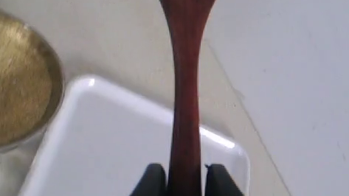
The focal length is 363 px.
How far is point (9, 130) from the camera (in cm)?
32.2
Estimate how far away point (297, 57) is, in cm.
46.9
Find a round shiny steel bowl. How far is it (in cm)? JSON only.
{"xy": [57, 90], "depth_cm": 34.0}
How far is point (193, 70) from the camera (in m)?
0.125
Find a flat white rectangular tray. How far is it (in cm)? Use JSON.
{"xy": [101, 176], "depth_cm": 38.2}
